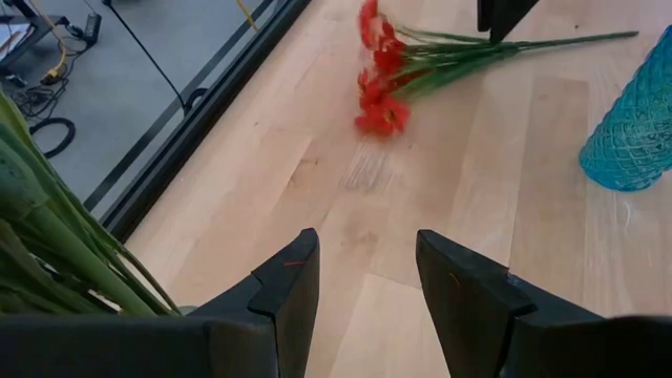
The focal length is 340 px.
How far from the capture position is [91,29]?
2.409 m

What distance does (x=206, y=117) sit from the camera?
1.175ft

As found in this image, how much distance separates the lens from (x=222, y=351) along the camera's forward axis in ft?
0.129

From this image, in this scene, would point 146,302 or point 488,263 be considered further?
point 146,302

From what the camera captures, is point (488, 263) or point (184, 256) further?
point (184, 256)

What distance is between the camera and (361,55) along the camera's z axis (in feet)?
1.318

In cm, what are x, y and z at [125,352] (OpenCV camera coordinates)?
(-2.3, 1.7, 3.6)

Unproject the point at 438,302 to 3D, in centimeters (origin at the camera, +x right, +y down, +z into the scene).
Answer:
(2.7, 2.9, 9.0)

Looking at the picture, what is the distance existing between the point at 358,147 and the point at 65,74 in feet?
8.873

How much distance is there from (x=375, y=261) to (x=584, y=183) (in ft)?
0.591

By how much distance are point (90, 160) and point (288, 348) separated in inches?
81.47

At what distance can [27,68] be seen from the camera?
2.275 metres

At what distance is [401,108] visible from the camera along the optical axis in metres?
0.340

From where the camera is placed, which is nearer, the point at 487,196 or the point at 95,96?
the point at 487,196

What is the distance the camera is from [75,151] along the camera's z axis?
1762 millimetres

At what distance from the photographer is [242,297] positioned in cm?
6.5

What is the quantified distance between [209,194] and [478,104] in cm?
27.2
